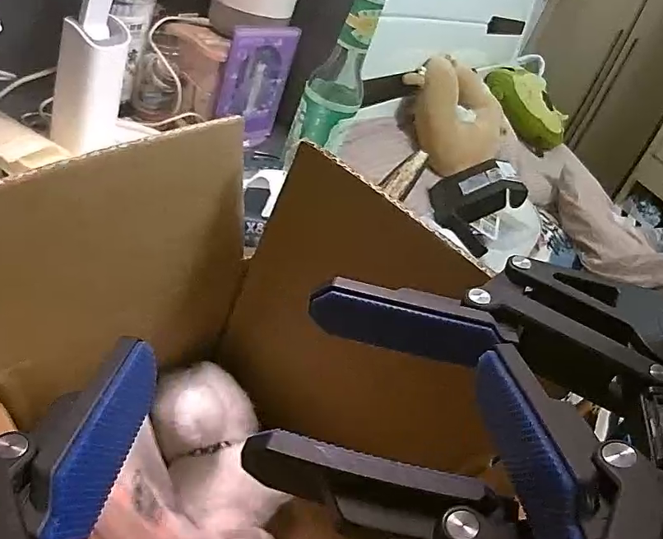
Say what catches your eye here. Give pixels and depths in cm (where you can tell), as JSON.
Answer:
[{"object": "green bottle", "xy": [336, 80], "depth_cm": 39.7}, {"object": "clear plastic wrap", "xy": [164, 525]}, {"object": "open cardboard box", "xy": [96, 229], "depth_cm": 17.3}, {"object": "white desk lamp", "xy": [90, 80], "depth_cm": 34.9}]

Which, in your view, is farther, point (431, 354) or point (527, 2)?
point (527, 2)

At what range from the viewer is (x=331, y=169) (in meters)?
0.200

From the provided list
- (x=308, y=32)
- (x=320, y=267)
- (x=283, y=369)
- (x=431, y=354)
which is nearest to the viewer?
(x=431, y=354)

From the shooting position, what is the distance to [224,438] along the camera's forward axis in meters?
0.230

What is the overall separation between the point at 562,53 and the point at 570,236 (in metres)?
1.434

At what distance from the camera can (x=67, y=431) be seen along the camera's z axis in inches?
3.18

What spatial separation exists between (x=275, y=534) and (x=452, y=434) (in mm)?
116

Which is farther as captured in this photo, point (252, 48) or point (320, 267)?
point (252, 48)

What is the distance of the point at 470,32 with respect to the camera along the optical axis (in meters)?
1.164

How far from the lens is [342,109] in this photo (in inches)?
15.92

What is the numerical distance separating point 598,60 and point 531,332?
260.0 cm

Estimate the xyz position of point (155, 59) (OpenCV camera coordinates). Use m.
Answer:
(-0.178, -0.209, 0.457)

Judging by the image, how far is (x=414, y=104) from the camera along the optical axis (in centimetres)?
99.0

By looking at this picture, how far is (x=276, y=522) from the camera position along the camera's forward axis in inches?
10.12

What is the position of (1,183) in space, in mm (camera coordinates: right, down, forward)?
(-105, -25, 135)

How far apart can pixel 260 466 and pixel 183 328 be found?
14.7 centimetres

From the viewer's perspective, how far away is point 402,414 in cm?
22.6
